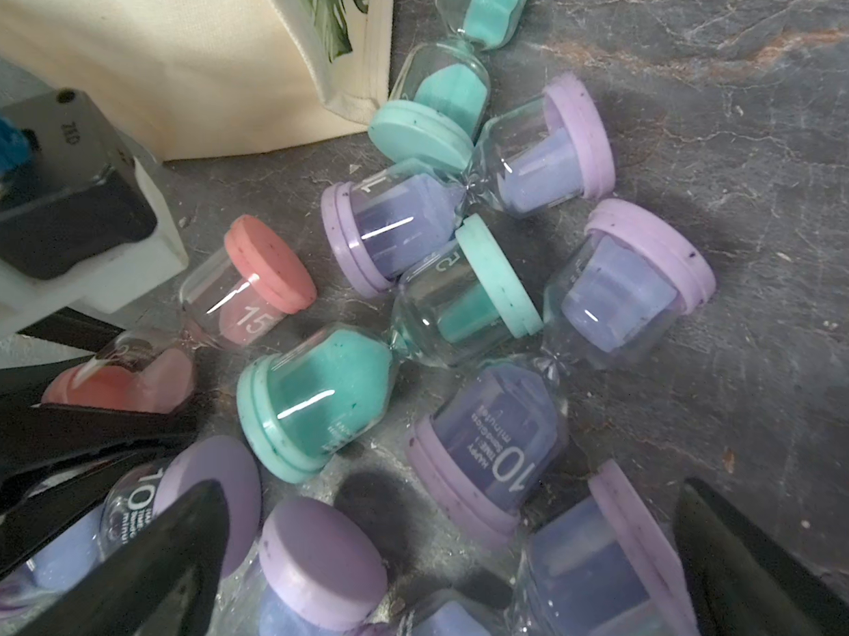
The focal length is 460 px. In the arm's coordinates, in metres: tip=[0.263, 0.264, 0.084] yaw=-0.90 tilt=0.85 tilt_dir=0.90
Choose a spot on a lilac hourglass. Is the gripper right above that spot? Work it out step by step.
Lilac hourglass: pixel (489, 434)
Where the gripper would land: (486, 499)
Offset right in the picture ≈ 0.001 m
Offset up in the picture ≈ 0.016 m
Picture right, in the arm's axes = (cos(yaw), sin(yaw)) = (cos(-0.90), sin(-0.90)) = (0.622, -0.783)
Picture up, in the arm's axes = (-sin(yaw), cos(yaw)) = (0.783, 0.622)
Move = offset right × picture right + offset up × picture up = 0.001 × (0.622, -0.783) + 0.016 × (0.783, 0.622) = (0.013, 0.009) m
Goal = tip + move = (0.263, 0.264) + (0.013, 0.009) = (0.276, 0.273) m
Distance to move = √(0.013² + 0.009²) = 0.016 m
Lined up (within 0.02 m)? 0.016 < 0.02, so yes
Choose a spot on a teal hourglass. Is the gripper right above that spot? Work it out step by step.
Teal hourglass: pixel (318, 397)
Where the gripper would land: (486, 499)
Offset right in the picture ≈ -0.056 m
Offset up in the picture ≈ 0.026 m
Picture right, in the arm's axes = (cos(yaw), sin(yaw)) = (cos(-0.90), sin(-0.90)) = (0.622, -0.783)
Picture up, in the arm's axes = (-sin(yaw), cos(yaw)) = (0.783, 0.622)
Move = offset right × picture right + offset up × picture up = -0.056 × (0.622, -0.783) + 0.026 × (0.783, 0.622) = (-0.014, 0.060) m
Goal = tip + move = (0.263, 0.264) + (-0.014, 0.060) = (0.249, 0.324) m
Distance to move = √((-0.014)² + 0.060²) = 0.062 m
Lined up (within 0.02 m)? 0.062 ≥ 0.02, so no
